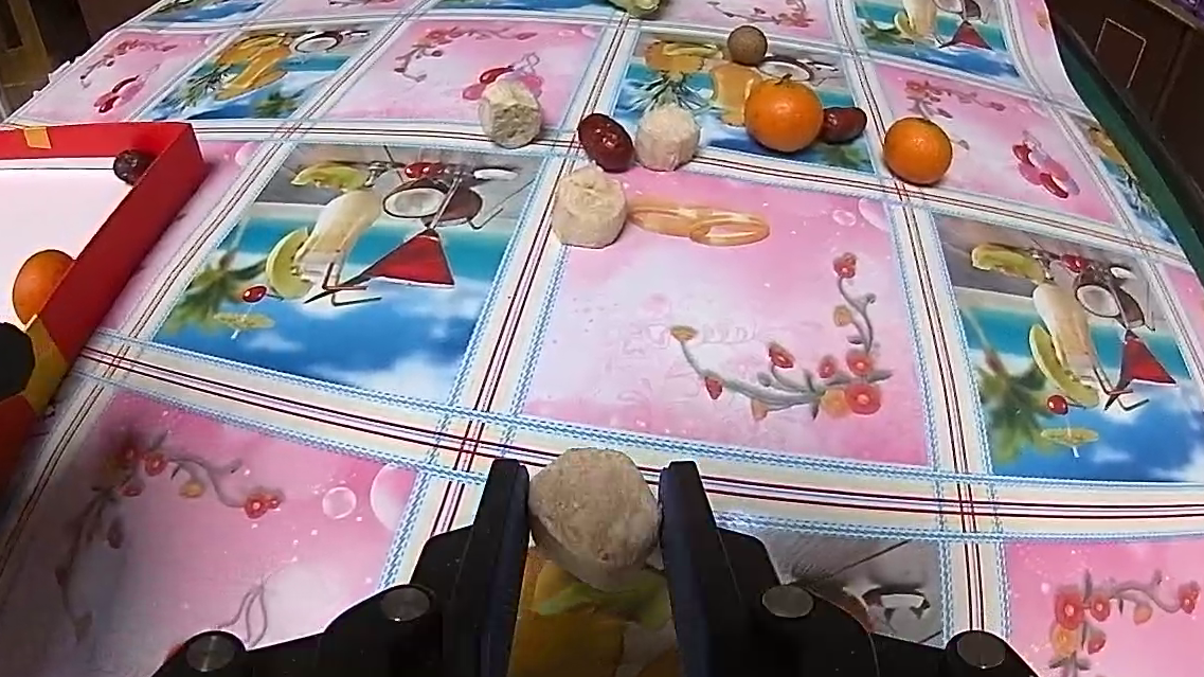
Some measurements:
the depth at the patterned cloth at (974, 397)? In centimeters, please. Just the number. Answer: 18.7
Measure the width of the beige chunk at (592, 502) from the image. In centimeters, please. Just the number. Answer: 2.3
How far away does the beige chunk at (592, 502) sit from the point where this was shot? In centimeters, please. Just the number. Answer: 11.5
